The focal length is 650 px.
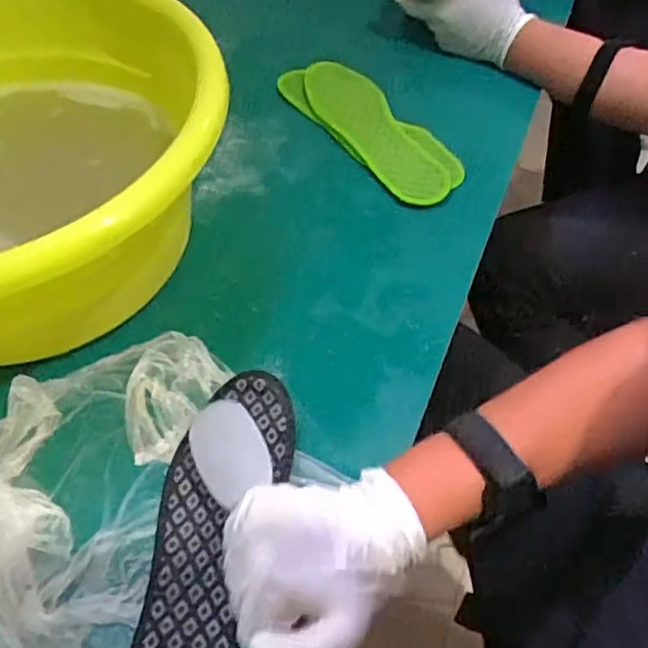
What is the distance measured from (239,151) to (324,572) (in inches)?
19.16

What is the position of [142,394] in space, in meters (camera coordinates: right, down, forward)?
(-0.146, 0.057, 0.530)

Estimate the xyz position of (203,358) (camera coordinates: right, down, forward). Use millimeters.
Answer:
(-100, 28, 545)

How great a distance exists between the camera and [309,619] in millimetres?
353

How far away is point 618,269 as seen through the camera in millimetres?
902

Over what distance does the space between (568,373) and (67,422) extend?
14.76 inches

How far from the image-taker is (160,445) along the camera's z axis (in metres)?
0.50

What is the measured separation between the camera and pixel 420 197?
0.66 meters

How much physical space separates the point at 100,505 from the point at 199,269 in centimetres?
22.8

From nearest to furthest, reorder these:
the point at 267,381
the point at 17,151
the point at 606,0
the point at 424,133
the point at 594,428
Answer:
the point at 594,428 → the point at 267,381 → the point at 17,151 → the point at 424,133 → the point at 606,0

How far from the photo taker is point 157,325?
570mm

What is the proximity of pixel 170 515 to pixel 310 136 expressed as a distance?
433mm

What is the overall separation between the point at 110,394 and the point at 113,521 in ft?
0.35

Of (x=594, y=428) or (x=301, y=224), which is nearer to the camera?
(x=594, y=428)

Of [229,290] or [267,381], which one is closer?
[267,381]

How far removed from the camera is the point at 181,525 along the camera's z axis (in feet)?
1.52

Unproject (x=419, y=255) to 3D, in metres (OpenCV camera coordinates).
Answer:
(0.093, -0.066, 0.628)

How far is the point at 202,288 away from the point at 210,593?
0.27m

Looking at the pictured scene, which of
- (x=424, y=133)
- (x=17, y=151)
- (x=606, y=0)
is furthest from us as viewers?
(x=606, y=0)

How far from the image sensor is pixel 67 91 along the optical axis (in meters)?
0.65

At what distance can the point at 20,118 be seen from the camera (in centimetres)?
62.1

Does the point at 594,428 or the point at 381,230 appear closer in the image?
the point at 594,428

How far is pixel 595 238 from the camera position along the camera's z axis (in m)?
0.88
